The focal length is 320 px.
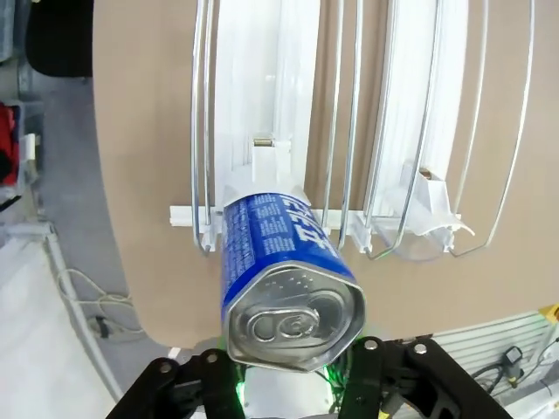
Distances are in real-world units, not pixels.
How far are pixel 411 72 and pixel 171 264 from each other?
247 mm

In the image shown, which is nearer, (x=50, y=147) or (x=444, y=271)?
(x=444, y=271)

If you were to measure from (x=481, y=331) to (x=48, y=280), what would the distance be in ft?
5.565

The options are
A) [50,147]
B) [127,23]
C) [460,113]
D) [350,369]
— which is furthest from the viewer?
[50,147]

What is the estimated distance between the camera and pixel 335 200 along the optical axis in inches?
9.61

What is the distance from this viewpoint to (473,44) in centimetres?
19.4

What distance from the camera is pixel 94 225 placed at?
3.985 feet

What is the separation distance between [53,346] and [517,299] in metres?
1.776

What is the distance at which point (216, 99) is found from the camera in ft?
0.660

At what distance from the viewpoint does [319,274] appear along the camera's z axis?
0.355 ft

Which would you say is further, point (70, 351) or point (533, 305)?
point (70, 351)

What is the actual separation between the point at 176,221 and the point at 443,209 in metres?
0.196

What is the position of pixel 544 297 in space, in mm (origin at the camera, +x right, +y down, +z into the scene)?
(379, 119, 331)

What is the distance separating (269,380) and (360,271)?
0.289m

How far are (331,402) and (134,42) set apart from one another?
0.536m

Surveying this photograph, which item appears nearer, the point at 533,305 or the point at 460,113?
the point at 460,113

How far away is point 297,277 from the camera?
0.109m

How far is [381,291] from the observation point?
0.952ft

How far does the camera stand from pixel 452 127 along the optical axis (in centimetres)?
21.8

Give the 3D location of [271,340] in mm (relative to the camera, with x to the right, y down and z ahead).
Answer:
(-4, 46, 112)

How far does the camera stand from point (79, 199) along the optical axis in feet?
3.806

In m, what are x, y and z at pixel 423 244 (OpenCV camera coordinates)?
(0.131, 0.028, 0.271)

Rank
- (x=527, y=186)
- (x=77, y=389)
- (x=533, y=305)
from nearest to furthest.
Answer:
(x=527, y=186)
(x=533, y=305)
(x=77, y=389)
